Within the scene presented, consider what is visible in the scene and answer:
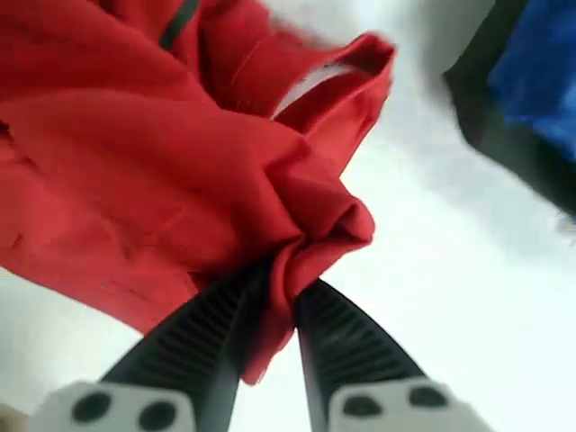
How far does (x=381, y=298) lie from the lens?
0.663 ft

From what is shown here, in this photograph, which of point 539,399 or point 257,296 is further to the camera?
point 539,399

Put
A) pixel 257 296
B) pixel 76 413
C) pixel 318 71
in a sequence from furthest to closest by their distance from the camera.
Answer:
pixel 318 71 → pixel 257 296 → pixel 76 413

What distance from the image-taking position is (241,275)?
4.90 inches

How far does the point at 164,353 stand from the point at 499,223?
171 mm

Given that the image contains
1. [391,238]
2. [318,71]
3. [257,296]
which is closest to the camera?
[257,296]

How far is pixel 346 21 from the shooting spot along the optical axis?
16.6 centimetres

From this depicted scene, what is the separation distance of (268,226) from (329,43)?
0.277 ft

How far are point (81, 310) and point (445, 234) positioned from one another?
173 mm

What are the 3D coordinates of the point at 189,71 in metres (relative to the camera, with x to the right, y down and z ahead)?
(-0.037, -0.051, 0.143)

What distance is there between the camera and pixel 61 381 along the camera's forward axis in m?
0.19

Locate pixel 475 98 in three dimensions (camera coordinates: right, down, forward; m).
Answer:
(0.070, -0.046, 0.159)

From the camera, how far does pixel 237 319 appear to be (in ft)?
0.35

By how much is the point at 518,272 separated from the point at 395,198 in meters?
0.08

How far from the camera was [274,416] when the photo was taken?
209 mm

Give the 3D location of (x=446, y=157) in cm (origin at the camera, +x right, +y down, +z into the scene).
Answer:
(6.9, -2.7, 18.7)

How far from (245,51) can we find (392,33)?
0.212ft

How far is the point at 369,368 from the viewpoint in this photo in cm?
8.6

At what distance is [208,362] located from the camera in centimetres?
8.9

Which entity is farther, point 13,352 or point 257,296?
point 13,352

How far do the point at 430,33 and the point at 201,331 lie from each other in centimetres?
15.1

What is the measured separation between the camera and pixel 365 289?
0.20m

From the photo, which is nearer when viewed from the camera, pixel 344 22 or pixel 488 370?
pixel 344 22
